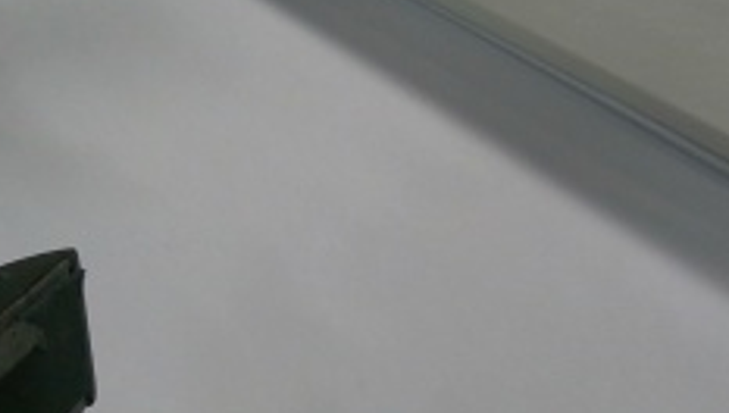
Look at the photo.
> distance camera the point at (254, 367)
around 19.1 centimetres
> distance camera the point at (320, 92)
around 26.6 centimetres
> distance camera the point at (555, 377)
around 18.7 centimetres
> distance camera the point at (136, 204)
around 23.0 centimetres
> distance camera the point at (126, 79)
around 27.3 centimetres
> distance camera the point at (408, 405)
around 18.3 centimetres
